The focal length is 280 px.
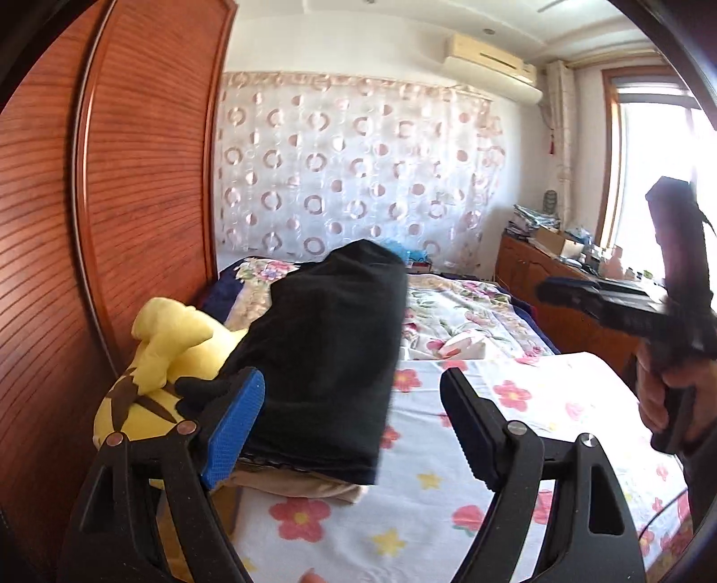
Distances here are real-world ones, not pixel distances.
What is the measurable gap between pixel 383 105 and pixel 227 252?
64.16 inches

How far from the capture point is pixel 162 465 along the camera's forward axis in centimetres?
5.2

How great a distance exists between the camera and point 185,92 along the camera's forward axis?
624 mm

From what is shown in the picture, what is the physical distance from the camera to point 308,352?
207mm

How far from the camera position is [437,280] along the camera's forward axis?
1.431 metres

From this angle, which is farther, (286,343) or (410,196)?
(410,196)

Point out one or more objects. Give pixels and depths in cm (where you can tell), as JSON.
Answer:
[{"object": "bright window", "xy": [649, 157]}, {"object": "air conditioner", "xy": [488, 67]}, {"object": "bed", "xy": [448, 515], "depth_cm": 18.4}, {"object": "yellow plush toy", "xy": [152, 358]}, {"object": "folded black garment", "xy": [326, 358], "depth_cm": 20.2}, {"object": "low wooden cabinet", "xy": [537, 287]}]

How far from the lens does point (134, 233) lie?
1.928ft

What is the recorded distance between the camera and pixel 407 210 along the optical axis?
1.948 metres

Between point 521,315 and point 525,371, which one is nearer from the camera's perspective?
point 525,371

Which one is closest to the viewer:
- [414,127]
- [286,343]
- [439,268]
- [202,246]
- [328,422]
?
[328,422]

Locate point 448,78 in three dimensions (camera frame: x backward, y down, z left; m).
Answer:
(-1.509, -1.715, -0.731)

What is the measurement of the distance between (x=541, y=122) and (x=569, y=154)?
470 mm

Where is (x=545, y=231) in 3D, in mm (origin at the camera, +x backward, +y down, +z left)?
(-1557, -497, -1350)

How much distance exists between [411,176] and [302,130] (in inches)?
33.61

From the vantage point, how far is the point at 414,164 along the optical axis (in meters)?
1.802

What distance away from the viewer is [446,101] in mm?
1587

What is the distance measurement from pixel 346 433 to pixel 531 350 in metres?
0.989
